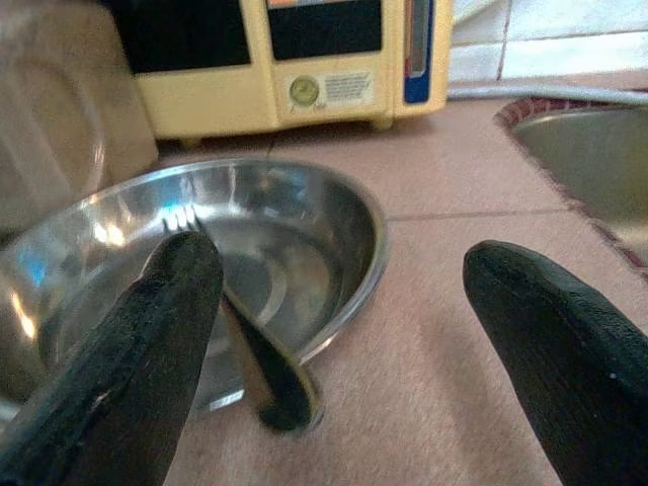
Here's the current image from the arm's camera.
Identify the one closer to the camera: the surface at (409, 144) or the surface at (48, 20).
the surface at (48, 20)
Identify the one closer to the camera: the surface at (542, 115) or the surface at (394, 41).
the surface at (394, 41)
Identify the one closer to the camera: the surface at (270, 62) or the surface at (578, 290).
the surface at (578, 290)
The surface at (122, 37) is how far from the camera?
10.3 inches
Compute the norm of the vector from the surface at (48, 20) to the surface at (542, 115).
14.4 inches
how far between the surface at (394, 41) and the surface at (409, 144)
2.9 inches
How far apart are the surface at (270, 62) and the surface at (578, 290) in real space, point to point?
9.6 inches
